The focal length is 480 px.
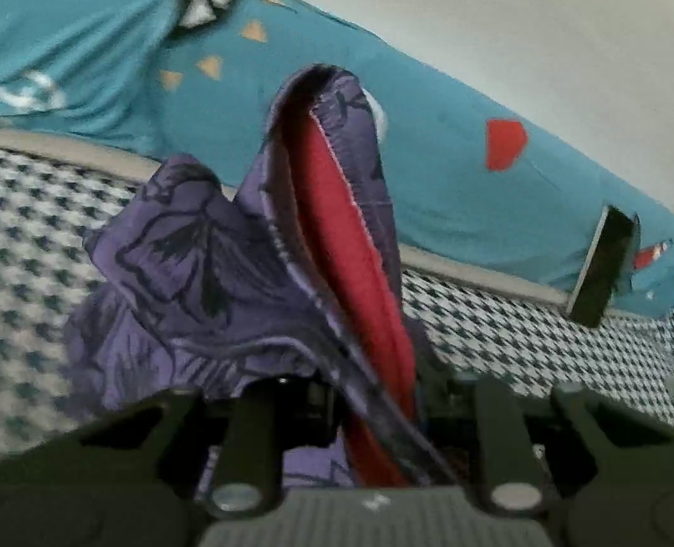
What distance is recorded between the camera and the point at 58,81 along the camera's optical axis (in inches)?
13.42

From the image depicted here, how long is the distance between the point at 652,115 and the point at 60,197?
688mm

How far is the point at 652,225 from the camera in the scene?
1.763 feet

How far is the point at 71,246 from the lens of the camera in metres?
0.291

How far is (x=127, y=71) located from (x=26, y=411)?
0.284 metres

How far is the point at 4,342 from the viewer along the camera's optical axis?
0.228 m

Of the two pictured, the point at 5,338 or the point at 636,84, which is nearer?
the point at 5,338

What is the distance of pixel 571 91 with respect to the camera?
0.496 metres

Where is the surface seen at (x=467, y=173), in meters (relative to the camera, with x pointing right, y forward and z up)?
(0.131, 0.456, 0.100)

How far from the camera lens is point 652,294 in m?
0.599

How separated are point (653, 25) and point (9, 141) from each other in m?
0.712

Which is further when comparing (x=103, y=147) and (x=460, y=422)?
(x=103, y=147)

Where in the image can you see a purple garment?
[213,279]

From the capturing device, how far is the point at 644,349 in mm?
552

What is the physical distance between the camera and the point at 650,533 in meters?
0.042

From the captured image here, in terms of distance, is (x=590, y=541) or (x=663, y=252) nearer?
(x=590, y=541)

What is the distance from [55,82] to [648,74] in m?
0.676

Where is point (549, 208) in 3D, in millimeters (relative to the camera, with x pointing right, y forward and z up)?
(239, 492, 72)

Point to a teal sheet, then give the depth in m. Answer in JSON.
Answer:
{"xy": [48, 31], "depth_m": 0.320}
